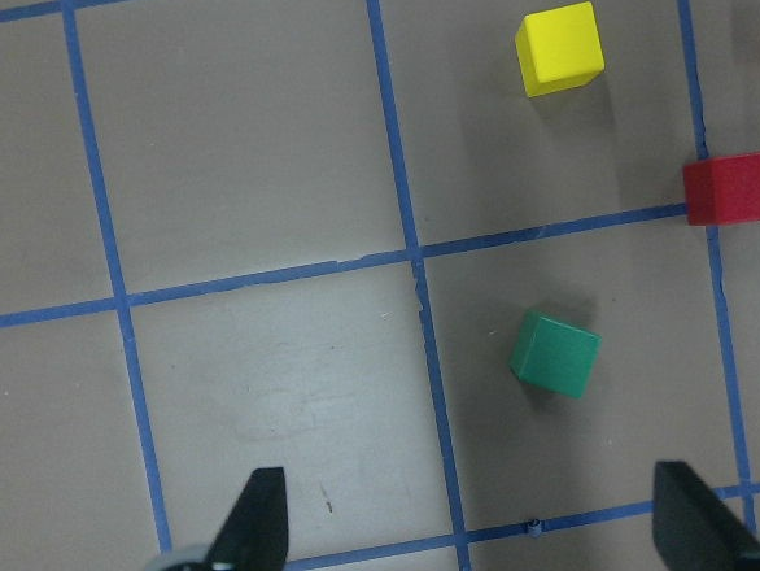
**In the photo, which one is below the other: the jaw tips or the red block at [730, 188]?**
The jaw tips

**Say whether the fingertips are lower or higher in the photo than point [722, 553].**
Higher

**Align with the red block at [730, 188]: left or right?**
Right

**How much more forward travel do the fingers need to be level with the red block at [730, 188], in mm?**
290 mm

